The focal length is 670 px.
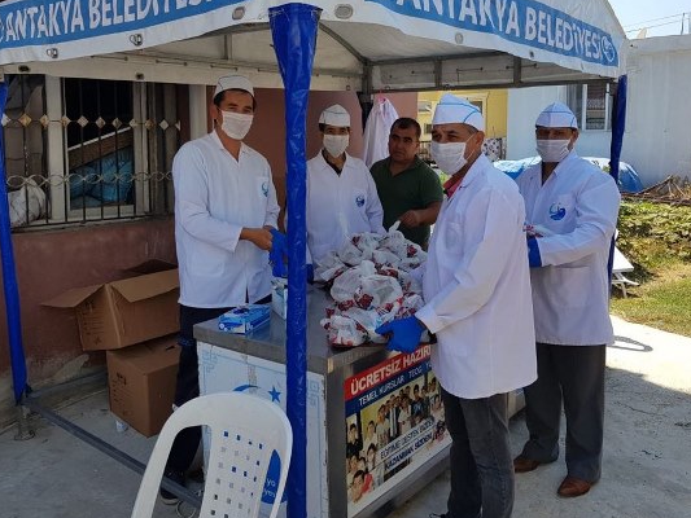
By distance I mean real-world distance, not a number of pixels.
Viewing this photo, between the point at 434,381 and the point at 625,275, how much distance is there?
572 centimetres

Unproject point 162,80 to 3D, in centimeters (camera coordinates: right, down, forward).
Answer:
(-109, -107, 399)

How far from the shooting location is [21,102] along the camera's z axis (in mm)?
4057

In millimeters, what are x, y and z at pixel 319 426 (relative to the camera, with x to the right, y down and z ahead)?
(-97, 628, 2526)

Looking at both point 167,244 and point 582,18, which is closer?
point 582,18

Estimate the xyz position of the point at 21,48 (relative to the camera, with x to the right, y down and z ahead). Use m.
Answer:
(-1.51, -0.98, 3.12)

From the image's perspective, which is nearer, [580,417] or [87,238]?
[580,417]

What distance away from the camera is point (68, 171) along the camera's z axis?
4.30 meters

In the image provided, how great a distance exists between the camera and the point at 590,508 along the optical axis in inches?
125

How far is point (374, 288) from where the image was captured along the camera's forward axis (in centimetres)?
278

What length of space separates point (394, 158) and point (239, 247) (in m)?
1.66

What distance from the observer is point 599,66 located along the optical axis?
3624 millimetres

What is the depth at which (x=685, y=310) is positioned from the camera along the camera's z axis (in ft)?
22.1

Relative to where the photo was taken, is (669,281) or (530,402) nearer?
(530,402)

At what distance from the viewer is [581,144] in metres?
15.8

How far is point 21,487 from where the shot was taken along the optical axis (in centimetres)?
335

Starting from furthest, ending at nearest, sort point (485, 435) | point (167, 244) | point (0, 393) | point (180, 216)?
point (167, 244) > point (0, 393) > point (180, 216) > point (485, 435)

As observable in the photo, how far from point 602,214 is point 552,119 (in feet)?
1.84

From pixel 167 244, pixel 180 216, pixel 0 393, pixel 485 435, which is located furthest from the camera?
pixel 167 244

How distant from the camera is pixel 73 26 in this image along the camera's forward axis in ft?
9.27

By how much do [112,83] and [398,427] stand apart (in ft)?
9.76

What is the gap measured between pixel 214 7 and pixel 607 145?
14.9m

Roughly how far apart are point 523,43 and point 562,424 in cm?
240
